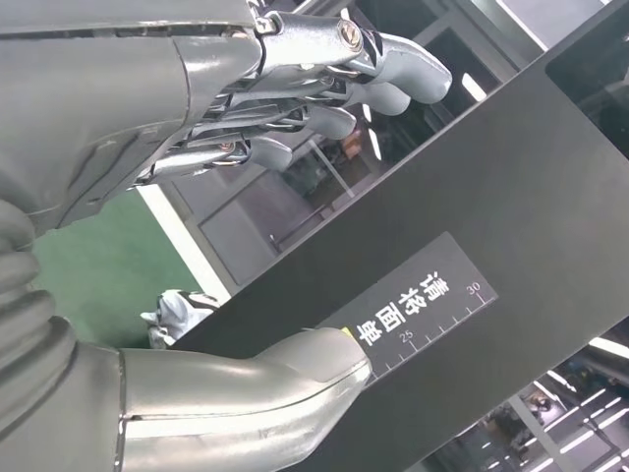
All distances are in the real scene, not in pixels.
(1) Please determine how far apart point (470, 382) and point (466, 412) are.
Solution: 18mm
(2) distance camera point (404, 204)
a) 270mm b) 455mm c) 160mm
Solution: a
(3) depth from camera for point (466, 412)
a) 483mm b) 251mm
Solution: b
(4) what is distance of point (339, 321) to the camera
a) 178mm b) 274mm
Solution: b
(5) How far into the scene is point (292, 288), counting from the camera?
a) 153mm b) 283mm
Solution: b
